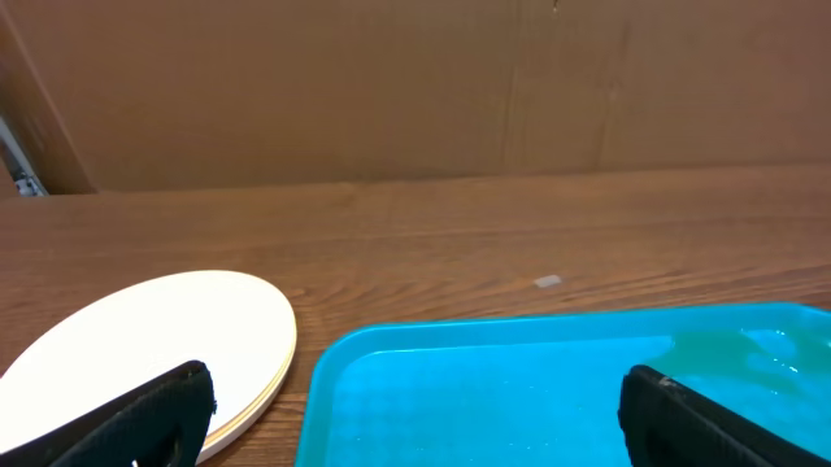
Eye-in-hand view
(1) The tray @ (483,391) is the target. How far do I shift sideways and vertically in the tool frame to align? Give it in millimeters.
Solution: right by 46 mm, then down by 151 mm
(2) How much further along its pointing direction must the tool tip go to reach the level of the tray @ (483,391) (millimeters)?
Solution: 142 mm
